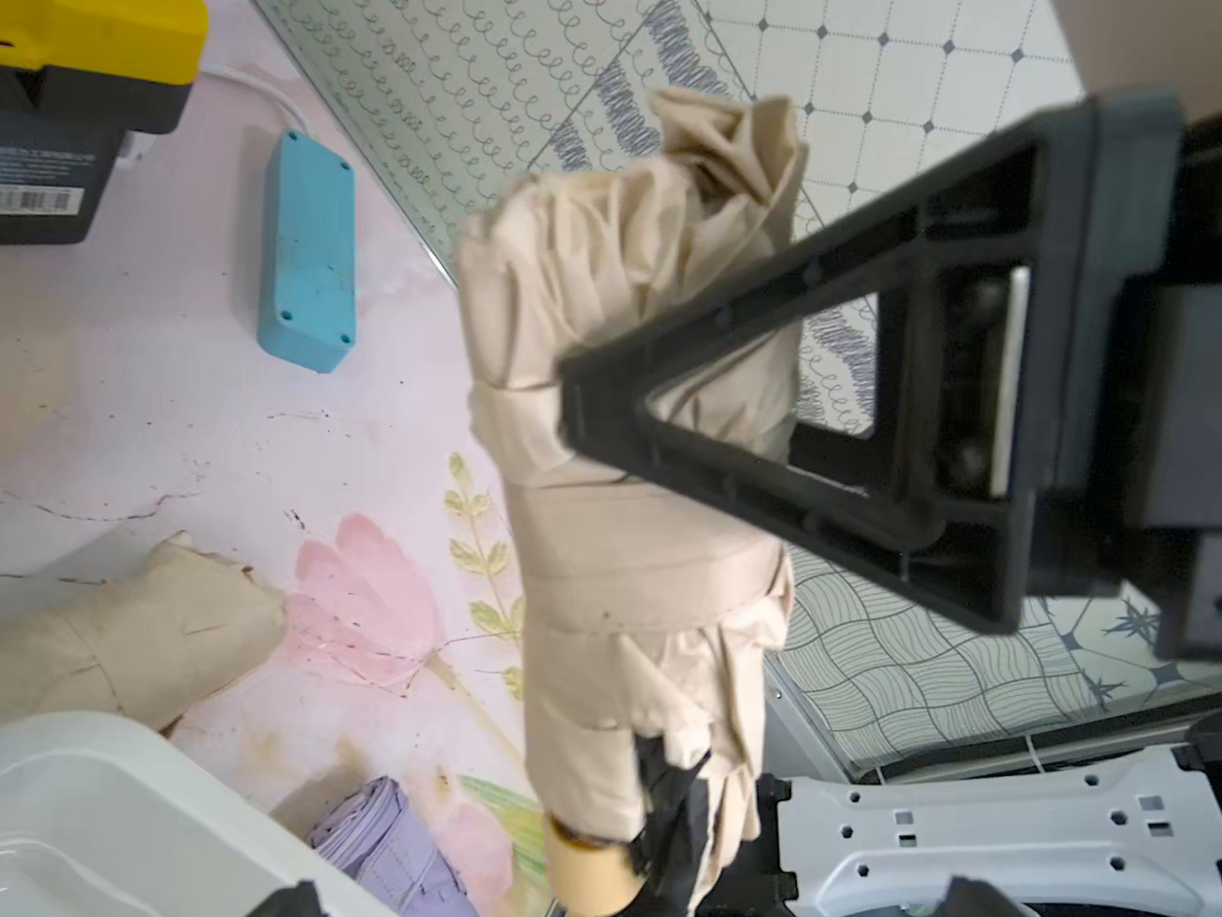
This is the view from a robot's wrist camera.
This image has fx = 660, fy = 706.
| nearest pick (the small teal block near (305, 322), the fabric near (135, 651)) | the fabric |
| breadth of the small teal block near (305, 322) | 2.2 inches |
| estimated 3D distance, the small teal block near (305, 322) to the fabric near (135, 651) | 8.8 inches |
